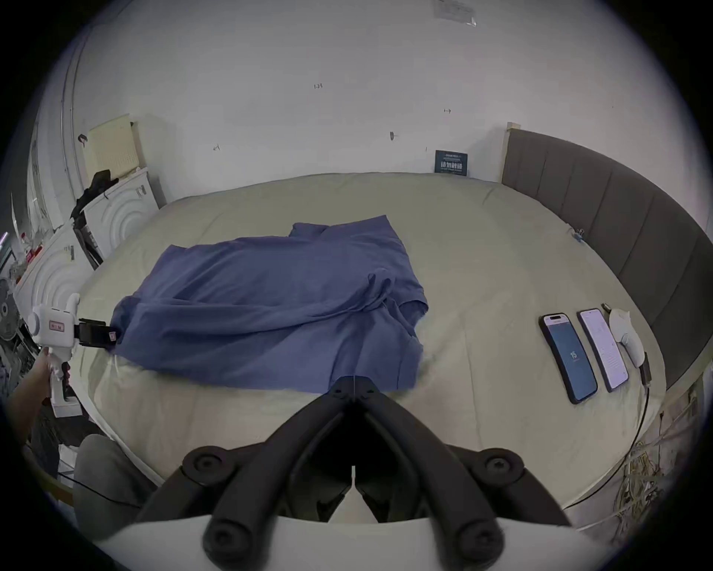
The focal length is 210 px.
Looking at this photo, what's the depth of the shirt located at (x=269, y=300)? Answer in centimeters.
The distance from the camera to the shirt located at (x=269, y=300) is 30.0 cm.

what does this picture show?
a black gripper faces a bed-like surface with a light cover, where a rumpled blue piece of fabric is laid out and another gripper is at its left edge.

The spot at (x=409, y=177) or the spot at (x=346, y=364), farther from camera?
Between the spot at (x=409, y=177) and the spot at (x=346, y=364), the greater distance from the camera belongs to the spot at (x=409, y=177).

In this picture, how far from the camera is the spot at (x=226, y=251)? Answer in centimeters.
From the viewpoint of this photo, the spot at (x=226, y=251) is 39.7 cm away.

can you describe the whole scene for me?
a rumpled blue cloth lies on a wide surface with a pale beige cover, in front of a plain whitish wall. a white and black handheld gripper is at the cloth's left edge, and the black jaws of the camera's own gripper stick up at the bottom. on the right there are phones and a white device with a cable, next to a grey padded headboard.

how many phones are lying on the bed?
two phones

